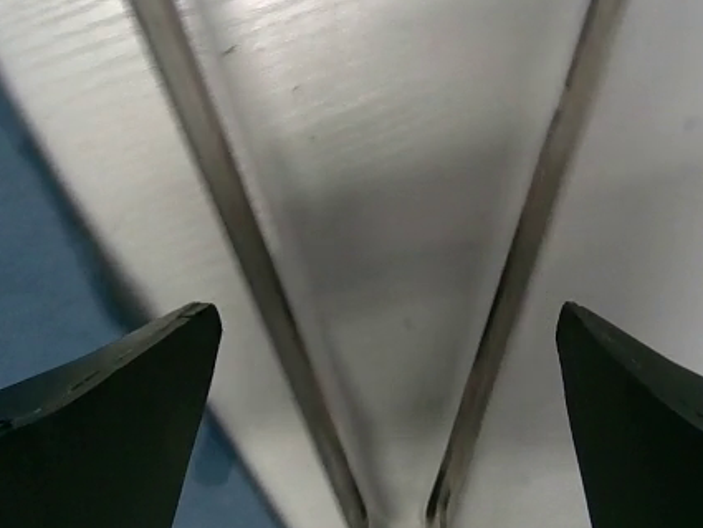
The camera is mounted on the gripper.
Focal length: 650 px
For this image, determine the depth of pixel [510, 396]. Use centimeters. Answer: Depth: 18.6 cm.
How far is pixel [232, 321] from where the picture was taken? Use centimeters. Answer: About 18.1 cm from the camera.
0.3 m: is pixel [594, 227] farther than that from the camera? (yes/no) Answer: No.
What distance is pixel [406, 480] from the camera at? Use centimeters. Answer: 20.1 cm.
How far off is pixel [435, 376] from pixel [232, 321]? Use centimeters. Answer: That's roughly 5.9 cm.
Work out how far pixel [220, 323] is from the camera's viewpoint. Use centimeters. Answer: Depth: 17.2 cm.
